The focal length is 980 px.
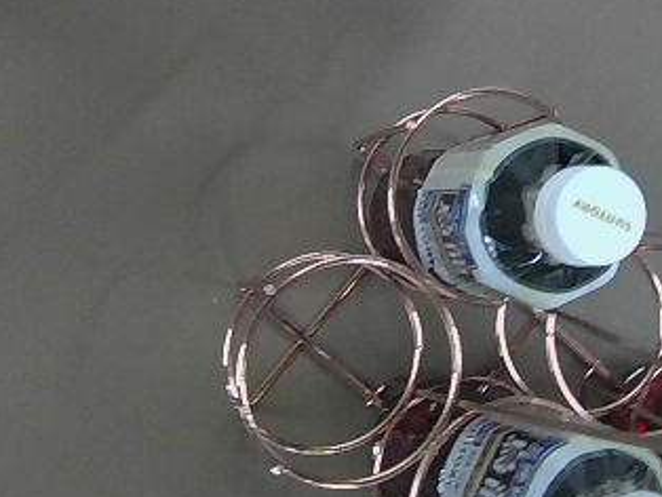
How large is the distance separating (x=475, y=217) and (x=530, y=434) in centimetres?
8.9

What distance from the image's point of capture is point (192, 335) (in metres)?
0.479

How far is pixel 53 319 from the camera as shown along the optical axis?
0.467 metres

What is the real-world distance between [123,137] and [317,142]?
92mm

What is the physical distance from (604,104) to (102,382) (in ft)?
0.959

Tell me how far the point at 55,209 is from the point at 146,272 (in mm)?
50

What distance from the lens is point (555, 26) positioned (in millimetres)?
514

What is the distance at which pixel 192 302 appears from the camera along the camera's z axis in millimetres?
479

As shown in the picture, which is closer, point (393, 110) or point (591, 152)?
point (591, 152)

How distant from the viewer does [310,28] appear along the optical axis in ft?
1.607

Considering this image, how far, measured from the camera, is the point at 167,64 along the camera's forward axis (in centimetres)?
47.7

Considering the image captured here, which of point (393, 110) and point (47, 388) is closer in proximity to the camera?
point (47, 388)

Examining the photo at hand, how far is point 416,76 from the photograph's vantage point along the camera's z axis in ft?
1.639

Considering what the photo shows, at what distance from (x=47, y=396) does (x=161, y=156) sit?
12.0cm

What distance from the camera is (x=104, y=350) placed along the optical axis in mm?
471

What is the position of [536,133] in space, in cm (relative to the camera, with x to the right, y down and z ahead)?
(6.9, -3.9, 32.4)

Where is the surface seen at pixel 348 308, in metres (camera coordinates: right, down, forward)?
(0.009, 0.030, 0.493)

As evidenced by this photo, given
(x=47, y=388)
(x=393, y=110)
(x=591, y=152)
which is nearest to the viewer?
(x=591, y=152)

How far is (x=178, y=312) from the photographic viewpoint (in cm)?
47.7

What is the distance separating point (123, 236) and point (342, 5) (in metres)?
0.157

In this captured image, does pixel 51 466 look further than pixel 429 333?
No

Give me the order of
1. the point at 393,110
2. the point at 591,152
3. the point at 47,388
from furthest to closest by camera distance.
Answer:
the point at 393,110 > the point at 47,388 > the point at 591,152

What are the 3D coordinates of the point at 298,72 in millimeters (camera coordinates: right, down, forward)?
(-16, -88, 488)
